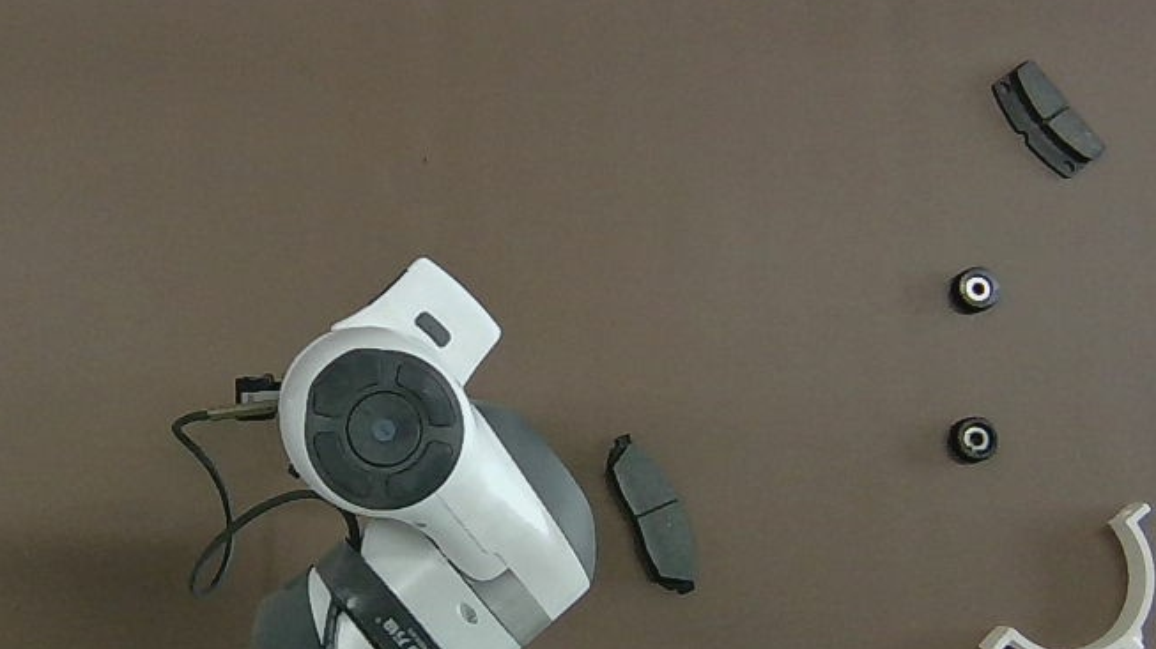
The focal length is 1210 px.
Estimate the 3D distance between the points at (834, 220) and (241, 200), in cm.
43.9
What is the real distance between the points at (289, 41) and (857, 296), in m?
0.465
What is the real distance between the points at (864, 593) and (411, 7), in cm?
54.6
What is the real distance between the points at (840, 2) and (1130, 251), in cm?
28.3
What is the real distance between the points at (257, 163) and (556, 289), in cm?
24.1
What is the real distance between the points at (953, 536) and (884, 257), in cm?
20.8
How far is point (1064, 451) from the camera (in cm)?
88.4
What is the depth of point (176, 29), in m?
0.919
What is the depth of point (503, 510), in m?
0.552
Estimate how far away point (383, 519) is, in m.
0.537
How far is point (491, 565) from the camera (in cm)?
55.8
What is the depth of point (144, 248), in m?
0.894
